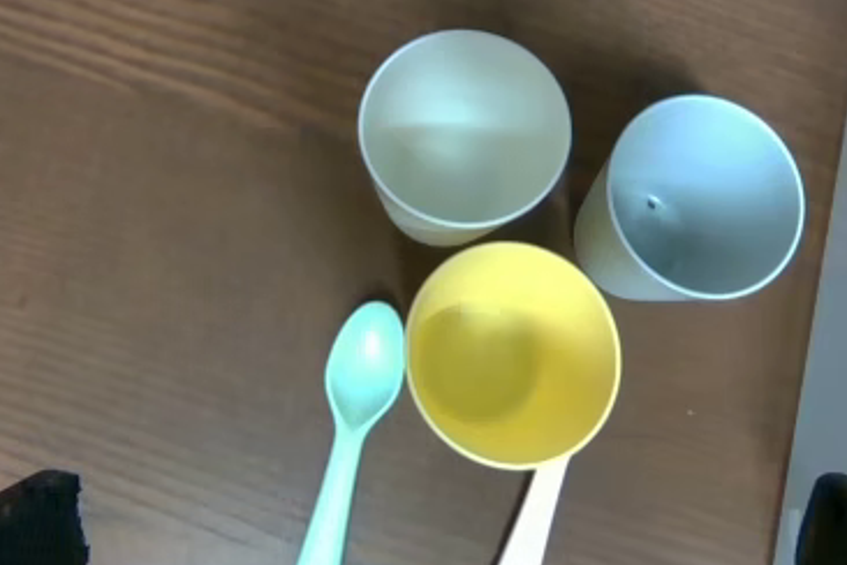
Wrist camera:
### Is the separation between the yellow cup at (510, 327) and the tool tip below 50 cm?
Yes.

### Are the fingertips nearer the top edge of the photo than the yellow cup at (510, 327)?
No.

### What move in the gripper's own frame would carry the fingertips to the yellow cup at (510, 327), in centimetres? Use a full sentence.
You'd move 3.6 cm to the right, 10.7 cm down and 21.6 cm forward.

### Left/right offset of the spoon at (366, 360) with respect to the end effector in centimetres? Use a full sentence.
The lateral move that lines the hand up with the spoon at (366, 360) is 2.7 cm to the left.

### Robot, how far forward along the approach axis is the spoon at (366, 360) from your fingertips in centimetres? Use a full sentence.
For the fingertips to be even with the spoon at (366, 360), the arm must advance 20.2 cm.

